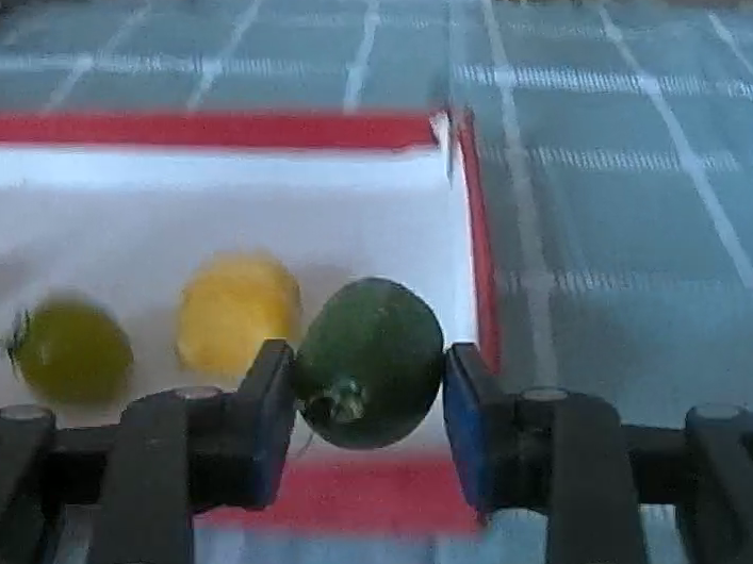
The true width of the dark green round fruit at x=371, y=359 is 2.5 cm.
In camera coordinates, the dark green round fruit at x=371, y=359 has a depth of 12.9 cm.
